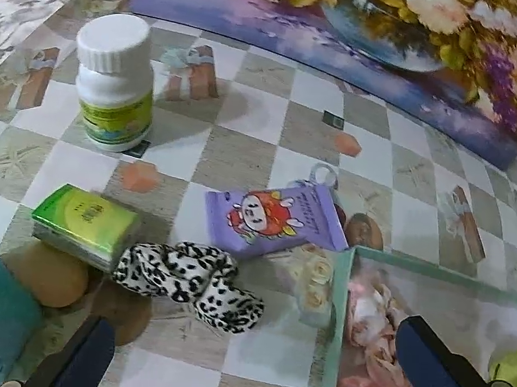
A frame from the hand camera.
With y measured upward from the image's bottom edge, is the y of the green label at <118, 118> less than the y of the green flat tissue pack at <84, 225>?
no
If this photo were mirrored left-to-right, would the green flat tissue pack at <84, 225> then appear to the left of the black-and-white leopard-print fabric scrunchie at <189, 282>?
no
Suppose the green flat tissue pack at <84, 225> slid a tiny bit left within the picture. Would its on-screen distance from the black-and-white leopard-print fabric scrunchie at <189, 282> grow?
yes
To look directly at the green label at <118, 118>, should a person facing the camera head-on turn right or left?
right
Cutting the print down the middle and keeping only the left piece, would you still have most of the green label at <118, 118>?
yes
